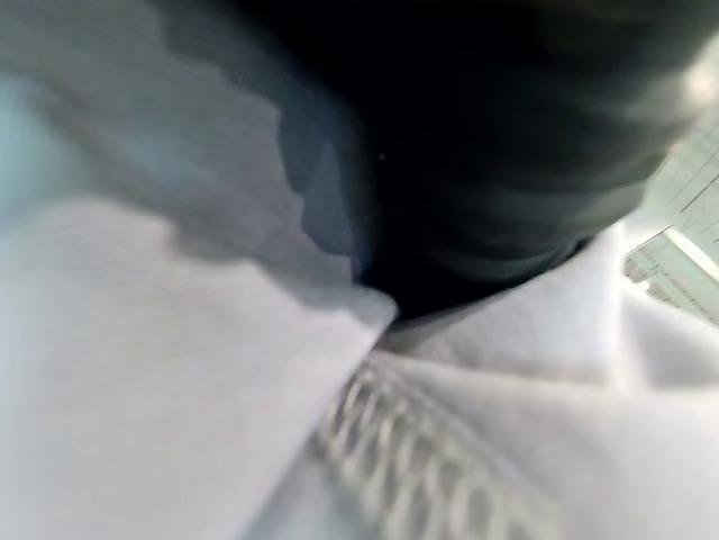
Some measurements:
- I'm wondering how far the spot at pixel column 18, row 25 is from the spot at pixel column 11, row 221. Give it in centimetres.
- My estimate is 7 centimetres.
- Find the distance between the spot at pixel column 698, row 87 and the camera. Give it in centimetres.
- I'd say 9 centimetres.
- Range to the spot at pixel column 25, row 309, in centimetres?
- Approximately 9 centimetres.
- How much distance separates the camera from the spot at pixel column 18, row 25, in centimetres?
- Maybe 9 centimetres.
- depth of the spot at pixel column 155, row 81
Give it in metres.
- Its depth is about 0.08 metres.
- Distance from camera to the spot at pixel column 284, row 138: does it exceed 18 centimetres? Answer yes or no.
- No
